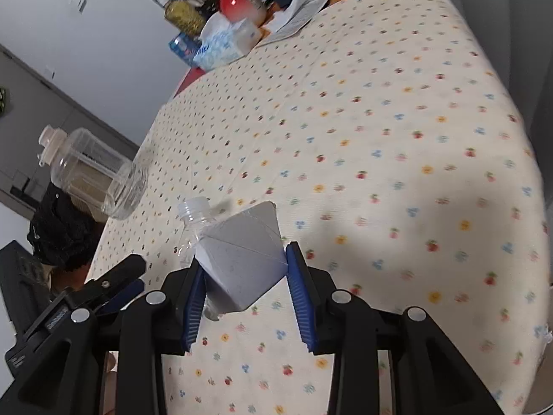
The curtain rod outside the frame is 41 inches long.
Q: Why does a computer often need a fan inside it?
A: A fan moves air over the hot parts so they don't overheat.
Q: Estimate the folded white paper carton near (242, 260)'s real width, not how big it looks in the image. Give it in meters. Number only.
A: 0.036
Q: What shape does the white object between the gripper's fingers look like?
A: Boxy, with flat sides
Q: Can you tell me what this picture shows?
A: A robot gripper with black and blue fingers is holding a white object over a table covered with a patterned cream cloth, with clear bottles and other items nearby.
Q: Say the depth of the folded white paper carton near (242, 260). Give it in meters. Number only.
A: 0.103
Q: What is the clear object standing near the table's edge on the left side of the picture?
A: It is a large clear plastic bottle or jug with a pale cap.
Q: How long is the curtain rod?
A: 41 inches
